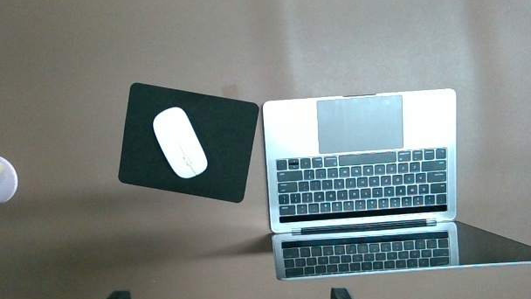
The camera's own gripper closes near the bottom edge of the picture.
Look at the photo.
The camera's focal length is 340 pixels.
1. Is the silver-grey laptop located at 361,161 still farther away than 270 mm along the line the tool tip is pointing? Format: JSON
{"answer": true}
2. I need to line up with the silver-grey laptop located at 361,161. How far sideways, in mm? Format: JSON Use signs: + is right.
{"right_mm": 179}
